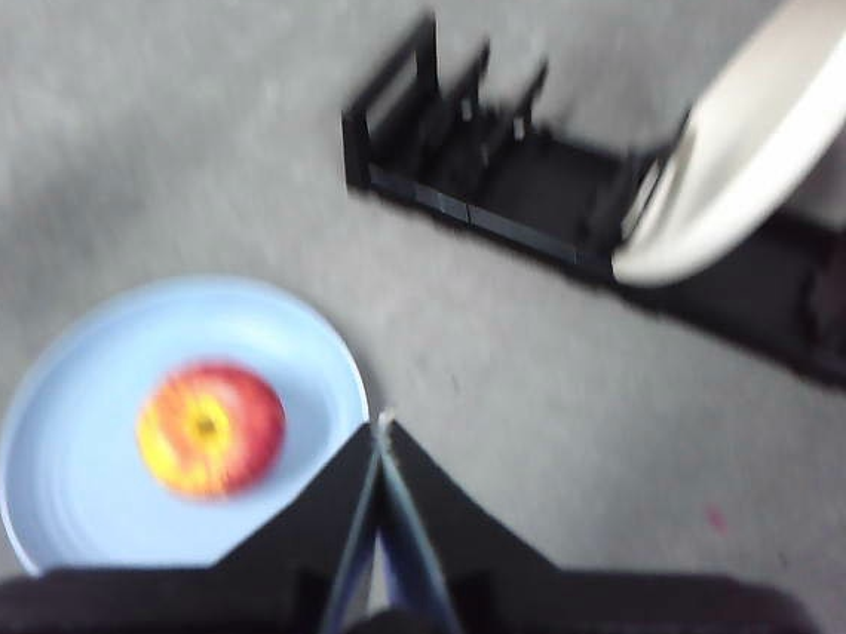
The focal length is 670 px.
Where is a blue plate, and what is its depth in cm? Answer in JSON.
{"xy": [82, 501], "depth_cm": 37.0}
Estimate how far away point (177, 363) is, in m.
0.418
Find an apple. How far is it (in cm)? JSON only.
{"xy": [211, 429], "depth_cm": 33.3}
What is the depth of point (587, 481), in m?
0.377
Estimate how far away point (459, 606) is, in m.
0.068
